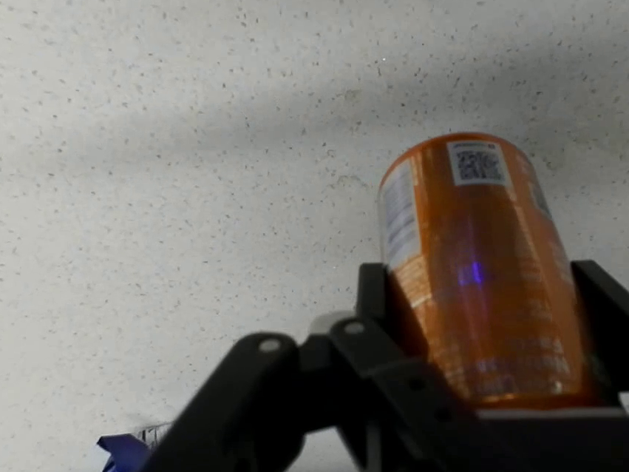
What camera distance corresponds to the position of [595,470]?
0.079 m

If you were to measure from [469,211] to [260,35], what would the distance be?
23.5 cm

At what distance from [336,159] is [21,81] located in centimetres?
19.7

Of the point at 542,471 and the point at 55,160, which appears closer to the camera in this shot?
the point at 542,471

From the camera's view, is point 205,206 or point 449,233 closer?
point 449,233

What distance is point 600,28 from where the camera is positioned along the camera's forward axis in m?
0.318

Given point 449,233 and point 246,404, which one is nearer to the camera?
point 246,404

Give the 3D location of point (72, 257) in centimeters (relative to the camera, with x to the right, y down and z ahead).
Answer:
(-17.3, 1.5, 41.4)

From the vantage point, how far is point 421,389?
0.305 feet

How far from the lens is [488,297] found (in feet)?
0.404

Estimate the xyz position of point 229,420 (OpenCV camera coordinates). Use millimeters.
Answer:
(-14, 32, 96)

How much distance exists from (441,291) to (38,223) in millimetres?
351

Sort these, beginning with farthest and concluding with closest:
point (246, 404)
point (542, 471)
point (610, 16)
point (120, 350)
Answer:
point (120, 350)
point (610, 16)
point (246, 404)
point (542, 471)

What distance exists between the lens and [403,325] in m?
0.135

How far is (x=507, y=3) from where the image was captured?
0.315m

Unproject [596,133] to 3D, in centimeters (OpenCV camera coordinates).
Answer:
(19.2, -7.0, 35.2)

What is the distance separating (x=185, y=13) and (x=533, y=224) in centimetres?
26.3

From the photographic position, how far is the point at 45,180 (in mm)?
386

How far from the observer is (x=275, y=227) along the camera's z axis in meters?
0.398

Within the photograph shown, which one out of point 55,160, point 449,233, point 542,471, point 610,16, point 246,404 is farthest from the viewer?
point 55,160

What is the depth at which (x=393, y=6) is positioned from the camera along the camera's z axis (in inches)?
12.61

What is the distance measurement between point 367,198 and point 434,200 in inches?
9.33

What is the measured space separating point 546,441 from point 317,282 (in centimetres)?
33.6
